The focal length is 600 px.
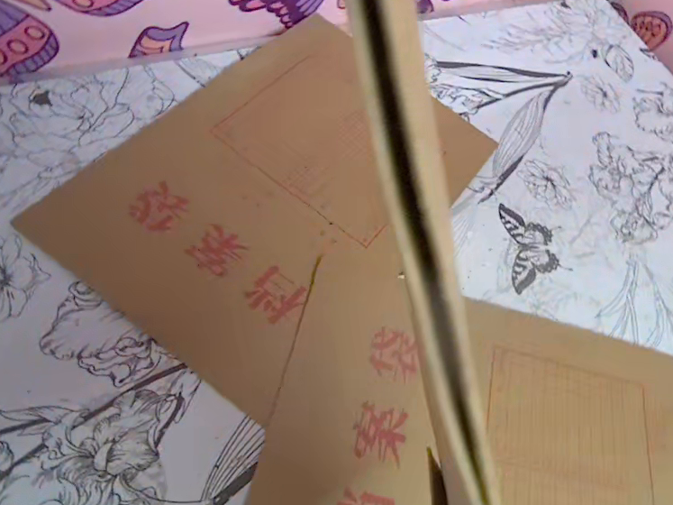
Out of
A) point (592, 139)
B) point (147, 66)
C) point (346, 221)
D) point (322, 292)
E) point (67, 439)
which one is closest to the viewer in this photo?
point (67, 439)

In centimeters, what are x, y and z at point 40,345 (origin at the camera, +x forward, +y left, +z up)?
(45.2, 18.0, -5.3)

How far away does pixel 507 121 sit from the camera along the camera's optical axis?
2.054ft

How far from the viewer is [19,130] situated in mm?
531

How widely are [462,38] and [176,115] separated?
12.97 inches

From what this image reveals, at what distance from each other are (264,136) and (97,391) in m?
0.230

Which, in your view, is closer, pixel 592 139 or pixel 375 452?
pixel 375 452

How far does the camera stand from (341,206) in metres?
0.536

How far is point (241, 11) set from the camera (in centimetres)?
61.2

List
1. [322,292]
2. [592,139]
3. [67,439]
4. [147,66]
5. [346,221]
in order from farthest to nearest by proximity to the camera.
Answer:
[592,139]
[147,66]
[346,221]
[322,292]
[67,439]

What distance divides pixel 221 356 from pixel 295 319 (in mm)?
56

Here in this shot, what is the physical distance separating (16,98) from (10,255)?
0.135 metres

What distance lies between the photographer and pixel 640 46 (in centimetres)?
74.3

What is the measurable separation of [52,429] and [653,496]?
0.416 m

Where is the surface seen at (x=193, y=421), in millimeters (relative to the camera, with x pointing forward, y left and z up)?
(438, 86, -101)

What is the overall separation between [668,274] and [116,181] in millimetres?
496

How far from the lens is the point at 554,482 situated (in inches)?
17.28

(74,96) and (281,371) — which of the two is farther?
(74,96)

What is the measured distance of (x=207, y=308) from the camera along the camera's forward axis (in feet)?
1.558

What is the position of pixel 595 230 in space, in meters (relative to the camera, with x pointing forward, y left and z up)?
(0.568, -0.258, 0.020)

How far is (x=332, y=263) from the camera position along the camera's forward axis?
1.662ft

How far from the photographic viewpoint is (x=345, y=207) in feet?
1.757

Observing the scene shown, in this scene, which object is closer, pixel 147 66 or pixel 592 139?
pixel 147 66
